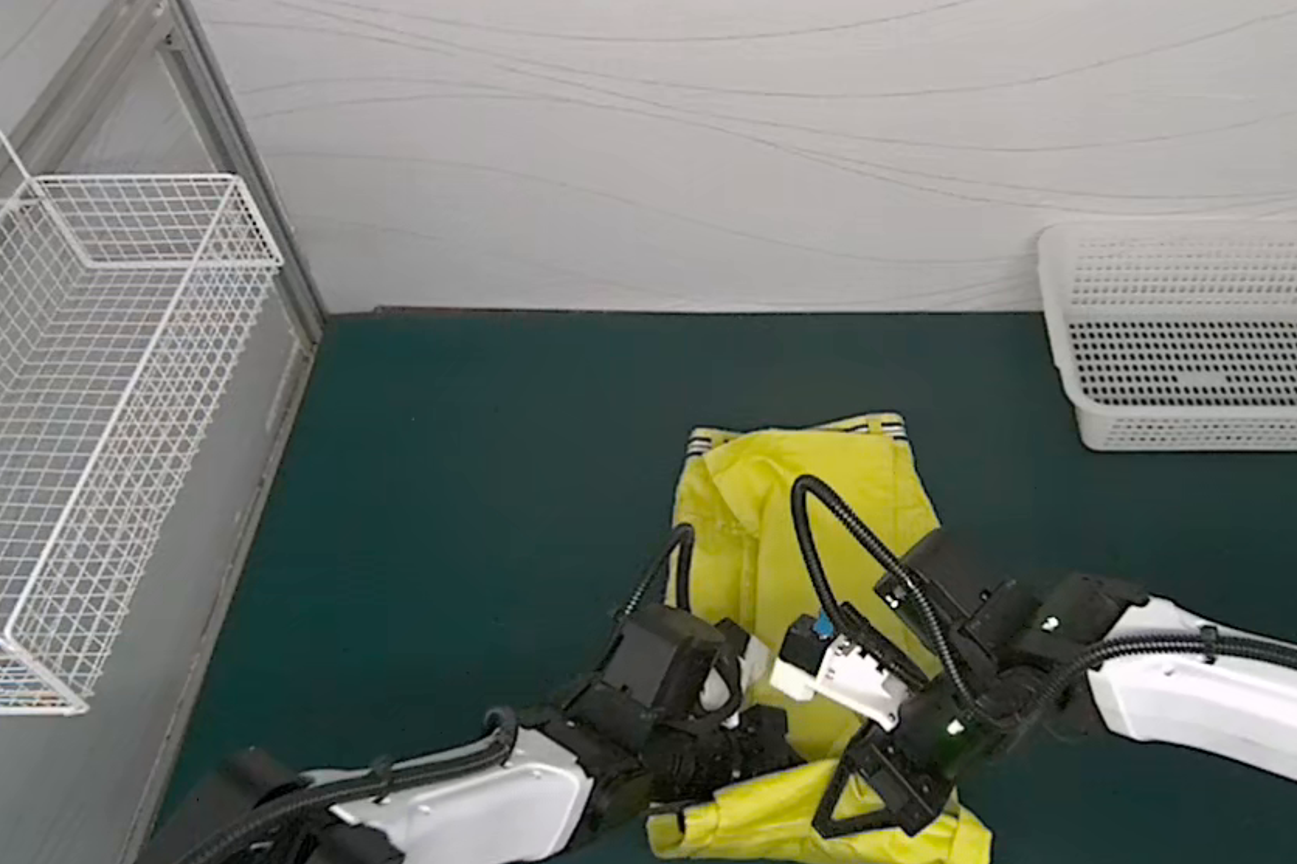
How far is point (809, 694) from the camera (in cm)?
74.7
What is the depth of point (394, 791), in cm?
52.6
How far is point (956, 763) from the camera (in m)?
0.721
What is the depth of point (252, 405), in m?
1.180
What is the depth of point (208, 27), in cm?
99.4
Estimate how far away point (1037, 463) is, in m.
1.116
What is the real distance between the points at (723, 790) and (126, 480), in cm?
40.4
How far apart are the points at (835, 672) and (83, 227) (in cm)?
61.2
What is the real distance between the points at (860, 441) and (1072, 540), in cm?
23.9
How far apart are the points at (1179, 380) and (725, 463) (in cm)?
48.8
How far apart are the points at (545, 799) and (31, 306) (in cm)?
51.0
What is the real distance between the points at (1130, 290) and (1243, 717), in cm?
74.8
